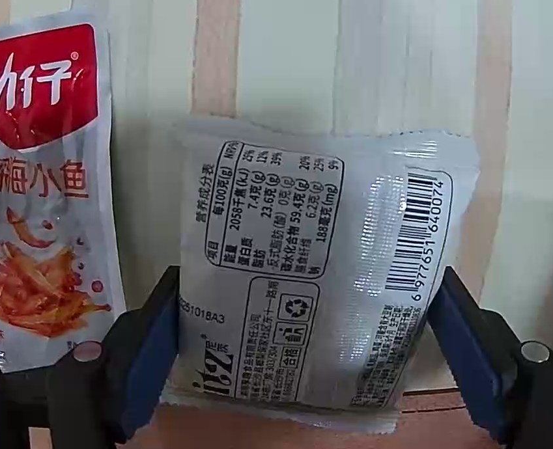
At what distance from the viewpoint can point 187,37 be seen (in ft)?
0.313

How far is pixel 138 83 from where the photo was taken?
101mm

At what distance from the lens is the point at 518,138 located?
0.097m

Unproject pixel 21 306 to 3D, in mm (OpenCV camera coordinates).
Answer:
(-98, 35, 131)

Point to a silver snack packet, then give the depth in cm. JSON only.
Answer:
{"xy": [320, 276], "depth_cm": 9.3}

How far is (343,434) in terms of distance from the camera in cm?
13.6

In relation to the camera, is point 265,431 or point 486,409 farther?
point 265,431

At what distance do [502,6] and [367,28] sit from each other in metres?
0.041

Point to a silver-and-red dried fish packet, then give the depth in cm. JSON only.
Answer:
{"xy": [34, 192], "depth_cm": 11.5}

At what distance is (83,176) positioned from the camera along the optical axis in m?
0.112

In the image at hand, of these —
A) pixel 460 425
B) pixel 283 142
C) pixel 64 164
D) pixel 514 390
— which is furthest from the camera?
pixel 460 425

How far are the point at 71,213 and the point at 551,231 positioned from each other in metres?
0.152

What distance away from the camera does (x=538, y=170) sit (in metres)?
0.099

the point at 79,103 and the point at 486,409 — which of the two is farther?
the point at 79,103

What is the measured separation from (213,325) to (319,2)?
8.6 centimetres

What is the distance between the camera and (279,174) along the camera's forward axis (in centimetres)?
8.7

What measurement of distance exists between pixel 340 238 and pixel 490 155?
0.169ft

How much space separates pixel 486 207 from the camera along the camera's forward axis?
10.5cm

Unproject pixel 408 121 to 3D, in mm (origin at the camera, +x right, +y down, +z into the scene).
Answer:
(35, -27, 99)
